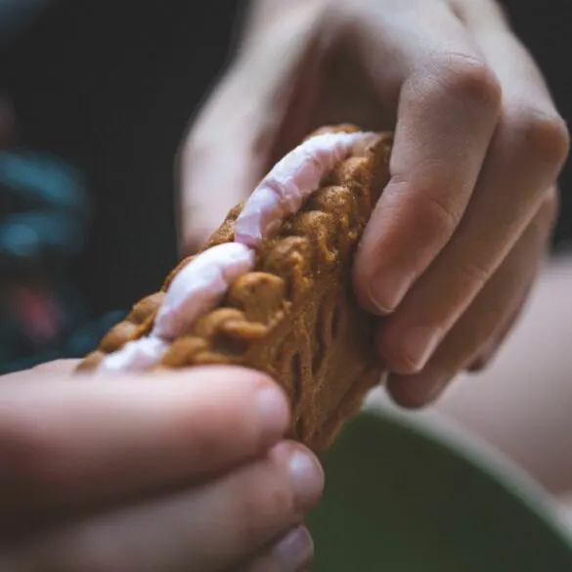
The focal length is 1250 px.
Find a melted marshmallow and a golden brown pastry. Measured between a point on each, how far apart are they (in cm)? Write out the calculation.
Melted marshmallow: pixel (238, 252), depth ≈ 23.8 cm
Golden brown pastry: pixel (289, 301), depth ≈ 24.0 cm
Gap in the image plane ≈ 1.4 cm
Depth gap = 24.0 − 23.8 = 0.2 cm
Total distance = √(gap in the image plane² + depth gap²) = √(1.4² + 0.2²) = 1.4 cm
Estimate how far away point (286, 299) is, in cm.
24.0
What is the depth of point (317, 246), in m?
0.251
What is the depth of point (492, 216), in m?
0.314
